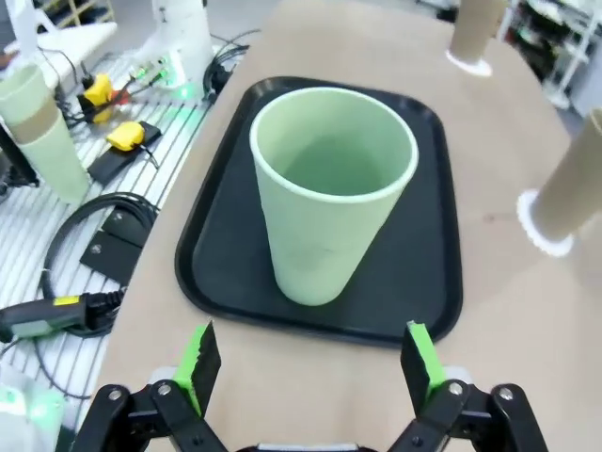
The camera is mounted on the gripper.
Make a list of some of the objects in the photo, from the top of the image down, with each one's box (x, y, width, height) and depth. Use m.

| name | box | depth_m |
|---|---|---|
| brown cardboard tube | [450, 0, 57, 64] | 0.460 |
| black tray | [176, 77, 287, 270] | 0.309 |
| light green cup | [250, 88, 169, 218] | 0.237 |
| brown cardboard tube | [9, 96, 51, 48] | 0.352 |
| brown cardboard tube | [531, 108, 71, 134] | 0.286 |
| light green cup | [20, 114, 70, 89] | 0.408 |
| black handheld tool | [0, 291, 123, 52] | 0.348 |

